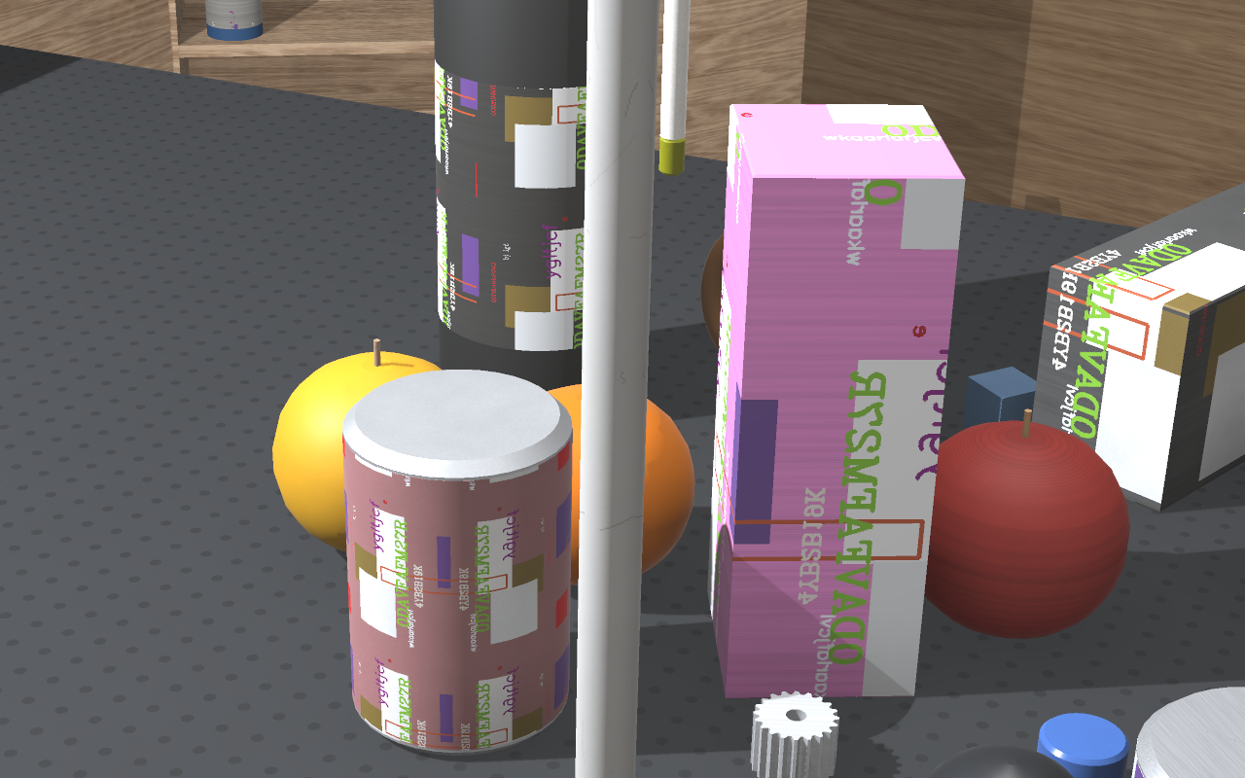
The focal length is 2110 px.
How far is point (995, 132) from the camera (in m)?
3.498
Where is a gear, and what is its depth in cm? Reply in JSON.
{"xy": [794, 737], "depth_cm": 67.7}
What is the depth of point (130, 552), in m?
0.811
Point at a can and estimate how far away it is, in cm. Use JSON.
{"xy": [458, 559], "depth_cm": 66.1}
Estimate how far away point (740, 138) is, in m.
0.681
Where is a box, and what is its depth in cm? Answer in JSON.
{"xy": [829, 395], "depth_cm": 68.2}
